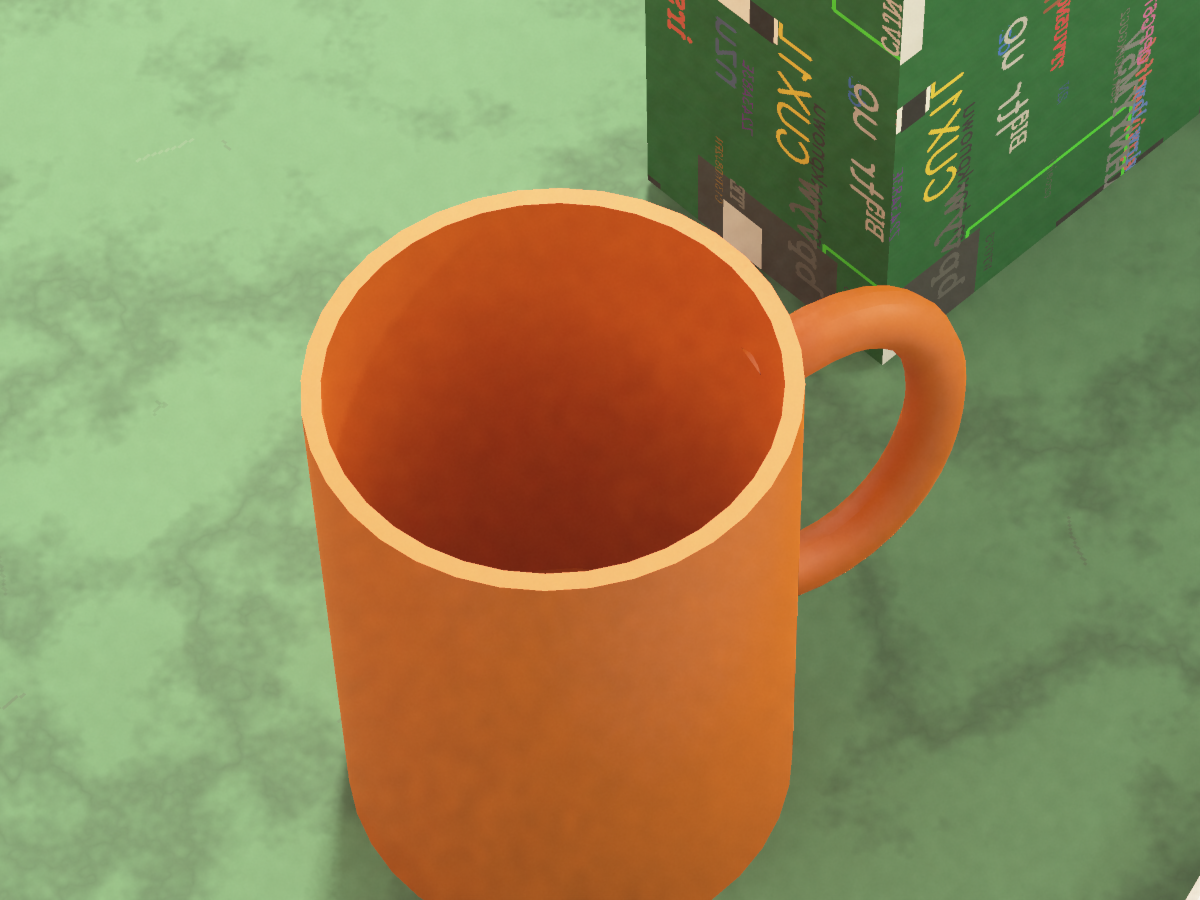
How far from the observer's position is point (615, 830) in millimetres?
648

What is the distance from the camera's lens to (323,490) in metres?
0.61

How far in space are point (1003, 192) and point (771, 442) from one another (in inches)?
4.48

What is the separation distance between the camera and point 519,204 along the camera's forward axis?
0.64 m

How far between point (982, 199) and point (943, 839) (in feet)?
0.39

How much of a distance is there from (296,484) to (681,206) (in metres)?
0.09

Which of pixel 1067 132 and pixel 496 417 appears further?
pixel 1067 132

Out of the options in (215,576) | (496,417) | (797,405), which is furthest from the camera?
(215,576)

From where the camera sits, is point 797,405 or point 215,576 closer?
point 797,405

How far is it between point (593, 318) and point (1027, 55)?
0.10 m

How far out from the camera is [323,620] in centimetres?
71.5

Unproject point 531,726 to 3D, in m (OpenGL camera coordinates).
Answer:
(-0.010, -0.042, -0.622)

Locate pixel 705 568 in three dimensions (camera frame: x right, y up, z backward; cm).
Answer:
(1.5, -1.7, -60.1)

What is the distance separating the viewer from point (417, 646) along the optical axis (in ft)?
2.02

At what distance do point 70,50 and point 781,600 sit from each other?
229mm

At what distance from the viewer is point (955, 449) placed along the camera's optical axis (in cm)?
73.4

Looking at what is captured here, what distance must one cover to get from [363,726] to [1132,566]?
147 mm

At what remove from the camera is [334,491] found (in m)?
0.60

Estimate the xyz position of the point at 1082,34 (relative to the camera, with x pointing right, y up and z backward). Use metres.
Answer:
(0.085, 0.073, -0.721)

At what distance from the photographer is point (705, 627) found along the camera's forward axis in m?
0.61

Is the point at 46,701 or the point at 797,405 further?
the point at 46,701

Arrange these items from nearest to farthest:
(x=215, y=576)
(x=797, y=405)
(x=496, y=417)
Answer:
(x=797, y=405), (x=496, y=417), (x=215, y=576)

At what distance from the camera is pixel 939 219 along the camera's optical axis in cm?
72.5
